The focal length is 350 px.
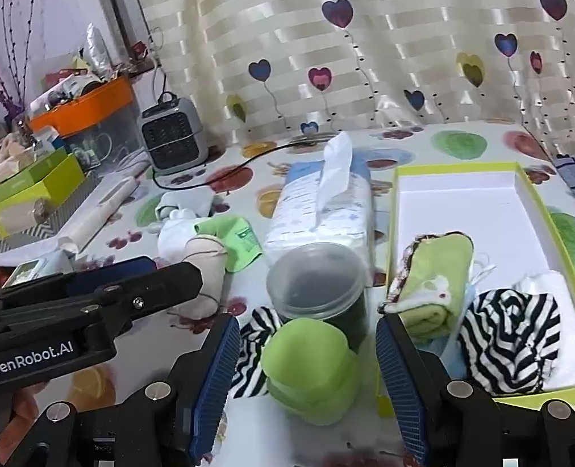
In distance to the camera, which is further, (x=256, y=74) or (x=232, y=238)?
(x=256, y=74)

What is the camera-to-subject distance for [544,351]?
6.44 inches

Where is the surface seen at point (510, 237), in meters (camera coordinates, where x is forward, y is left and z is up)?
(0.290, -0.215, -0.004)

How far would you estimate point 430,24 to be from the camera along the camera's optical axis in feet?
1.77

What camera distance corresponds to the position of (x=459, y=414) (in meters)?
0.07

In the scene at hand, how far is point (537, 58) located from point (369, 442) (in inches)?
29.00

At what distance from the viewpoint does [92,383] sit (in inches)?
11.00

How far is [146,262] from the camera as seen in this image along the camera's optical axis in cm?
20.8

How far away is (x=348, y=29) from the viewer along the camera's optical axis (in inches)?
24.20

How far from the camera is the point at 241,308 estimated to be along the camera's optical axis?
0.32 meters

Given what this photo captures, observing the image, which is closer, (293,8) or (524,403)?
(524,403)

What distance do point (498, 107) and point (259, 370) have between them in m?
0.67

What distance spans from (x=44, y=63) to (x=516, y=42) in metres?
1.08

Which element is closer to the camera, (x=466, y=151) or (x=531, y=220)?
(x=531, y=220)

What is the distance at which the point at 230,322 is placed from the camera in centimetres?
11.1

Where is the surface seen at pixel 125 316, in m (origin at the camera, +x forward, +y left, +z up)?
(0.132, 0.068, -0.034)

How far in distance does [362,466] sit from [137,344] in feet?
0.78

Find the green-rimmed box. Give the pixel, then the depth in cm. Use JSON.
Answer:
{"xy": [477, 209], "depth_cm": 33.6}
